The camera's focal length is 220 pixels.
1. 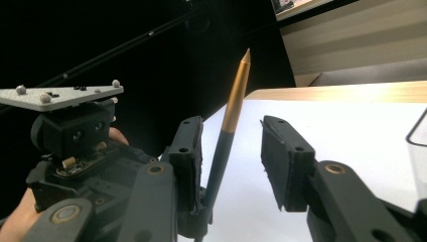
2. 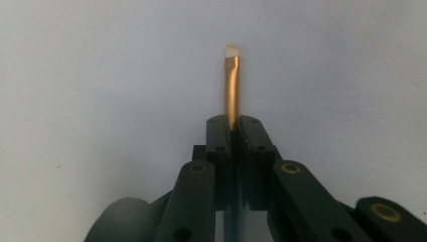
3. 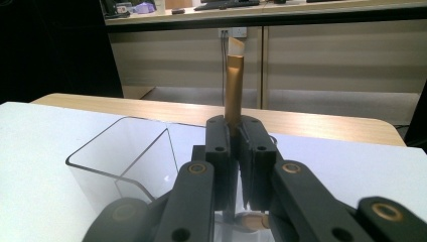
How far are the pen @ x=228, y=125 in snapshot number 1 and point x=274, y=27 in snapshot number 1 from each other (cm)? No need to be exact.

133 cm.

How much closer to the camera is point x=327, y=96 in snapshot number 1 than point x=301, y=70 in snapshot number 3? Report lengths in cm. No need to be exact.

85 cm.

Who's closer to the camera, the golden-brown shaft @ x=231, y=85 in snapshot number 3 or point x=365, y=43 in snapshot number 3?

The golden-brown shaft @ x=231, y=85 in snapshot number 3.

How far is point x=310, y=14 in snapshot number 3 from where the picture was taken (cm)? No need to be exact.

83 cm.

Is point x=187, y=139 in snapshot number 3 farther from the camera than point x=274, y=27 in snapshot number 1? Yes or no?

No.

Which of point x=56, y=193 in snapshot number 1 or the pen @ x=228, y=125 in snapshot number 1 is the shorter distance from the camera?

The pen @ x=228, y=125 in snapshot number 1.

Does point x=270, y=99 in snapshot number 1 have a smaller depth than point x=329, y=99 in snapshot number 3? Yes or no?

Yes.

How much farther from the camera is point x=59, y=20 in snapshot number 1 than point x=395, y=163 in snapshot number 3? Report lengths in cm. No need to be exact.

88 cm.

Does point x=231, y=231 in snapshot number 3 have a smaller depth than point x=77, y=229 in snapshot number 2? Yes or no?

Yes.

